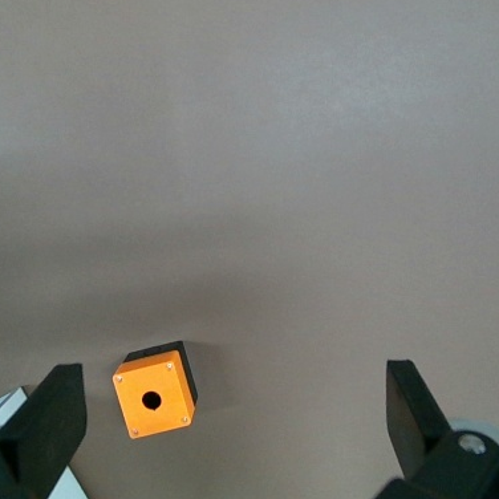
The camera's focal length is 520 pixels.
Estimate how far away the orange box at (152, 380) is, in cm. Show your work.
Actual span ≈ 9.8 cm
Endpoints: (145, 349), (165, 430)
Span in the image = √((165 − 145)² + (430 − 349)²) = 83 px
Distance = focal length × actual span / span in the image = 520 × 9.8 / 83 = 61.4 cm
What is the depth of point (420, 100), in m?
0.60
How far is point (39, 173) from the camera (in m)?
0.62
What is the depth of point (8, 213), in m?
0.62
